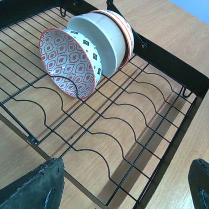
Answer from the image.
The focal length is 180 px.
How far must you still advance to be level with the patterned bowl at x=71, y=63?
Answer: Approx. 10.1 inches.
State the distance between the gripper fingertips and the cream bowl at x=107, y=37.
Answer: Approx. 8.8 inches.
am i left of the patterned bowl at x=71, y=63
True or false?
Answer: False.
